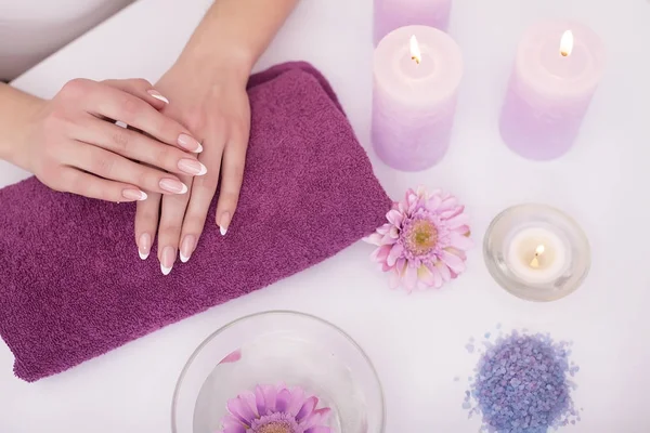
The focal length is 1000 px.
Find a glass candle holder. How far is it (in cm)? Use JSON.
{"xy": [536, 252], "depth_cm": 79.8}
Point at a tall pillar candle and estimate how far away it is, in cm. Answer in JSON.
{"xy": [414, 96], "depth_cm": 77.4}
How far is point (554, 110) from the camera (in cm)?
79.1
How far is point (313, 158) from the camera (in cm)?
81.5
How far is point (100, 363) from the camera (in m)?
0.822
